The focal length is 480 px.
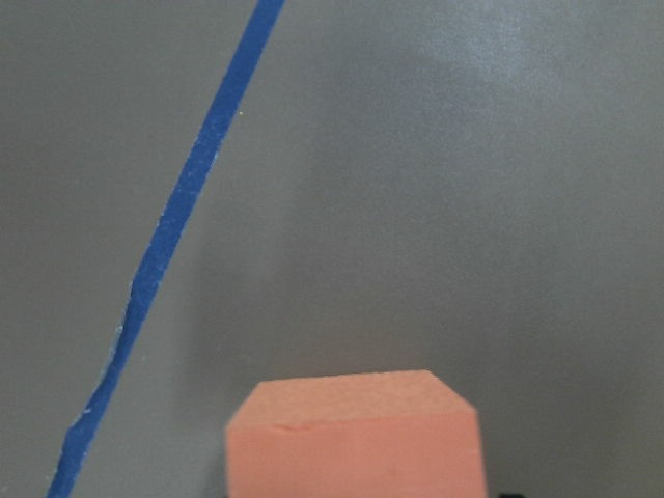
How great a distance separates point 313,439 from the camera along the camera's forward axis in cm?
11.2

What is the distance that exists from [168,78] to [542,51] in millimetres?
147

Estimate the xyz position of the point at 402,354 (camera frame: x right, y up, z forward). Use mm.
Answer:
(26, -39, 176)

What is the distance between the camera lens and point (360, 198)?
0.598 feet

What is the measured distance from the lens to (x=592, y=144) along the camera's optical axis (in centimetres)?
18.4

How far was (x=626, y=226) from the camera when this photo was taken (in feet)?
0.593

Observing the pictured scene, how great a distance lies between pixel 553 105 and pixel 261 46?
11.6cm

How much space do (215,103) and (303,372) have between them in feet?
0.356

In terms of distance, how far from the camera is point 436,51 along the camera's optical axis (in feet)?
0.619

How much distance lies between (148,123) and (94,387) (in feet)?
0.331

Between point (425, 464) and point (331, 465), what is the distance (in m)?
0.022

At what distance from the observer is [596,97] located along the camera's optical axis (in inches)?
7.34

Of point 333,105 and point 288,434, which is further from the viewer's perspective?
point 333,105

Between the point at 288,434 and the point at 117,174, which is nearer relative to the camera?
the point at 288,434

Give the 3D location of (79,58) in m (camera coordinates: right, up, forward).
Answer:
(-0.100, 0.075, 0.189)

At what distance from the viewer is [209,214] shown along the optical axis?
182 millimetres

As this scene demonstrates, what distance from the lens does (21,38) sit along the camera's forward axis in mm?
190

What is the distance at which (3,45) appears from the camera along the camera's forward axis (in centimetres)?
19.0

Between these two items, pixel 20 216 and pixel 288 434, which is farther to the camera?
pixel 20 216

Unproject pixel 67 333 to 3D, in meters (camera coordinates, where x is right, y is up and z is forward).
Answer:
(-0.098, -0.032, 0.177)

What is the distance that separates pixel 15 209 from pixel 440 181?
0.163 metres
